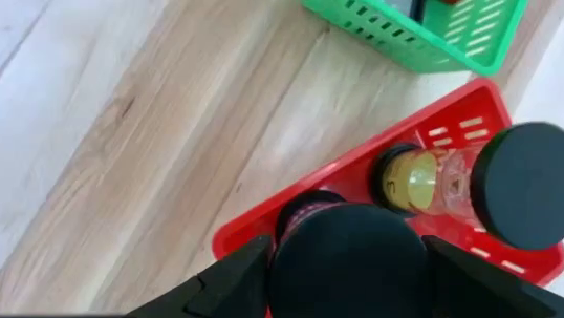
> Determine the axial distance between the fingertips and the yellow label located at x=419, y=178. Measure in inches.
Approximately 2.3 inches
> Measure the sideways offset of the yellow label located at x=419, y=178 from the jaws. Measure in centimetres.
4.0 centimetres to the right
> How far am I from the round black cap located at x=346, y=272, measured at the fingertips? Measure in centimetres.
Approximately 2.0 centimetres
